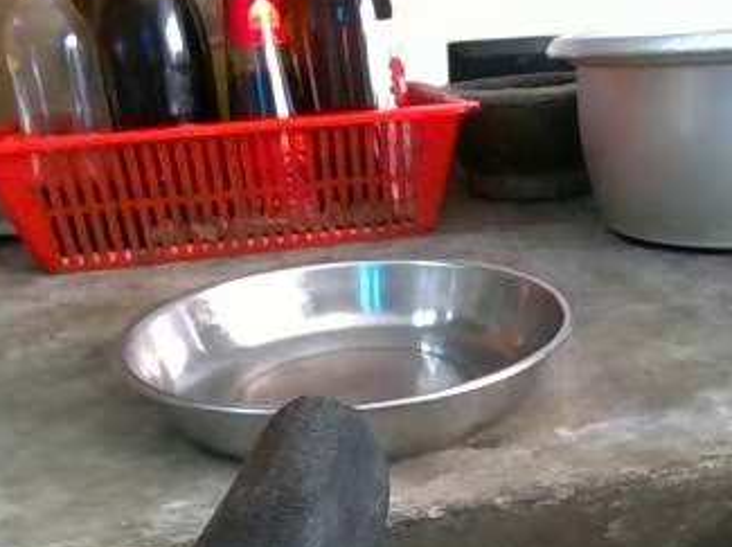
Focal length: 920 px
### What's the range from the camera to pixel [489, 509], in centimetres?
26.1 cm.

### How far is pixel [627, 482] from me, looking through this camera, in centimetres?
That's 26.5 cm.

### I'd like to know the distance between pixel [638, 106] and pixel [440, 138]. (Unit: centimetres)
They're about 12.6 cm apart.

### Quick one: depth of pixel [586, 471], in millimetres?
That's 270 mm.

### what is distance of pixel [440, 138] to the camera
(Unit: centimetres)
About 56.1 cm from the camera.

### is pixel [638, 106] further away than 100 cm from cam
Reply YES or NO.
NO

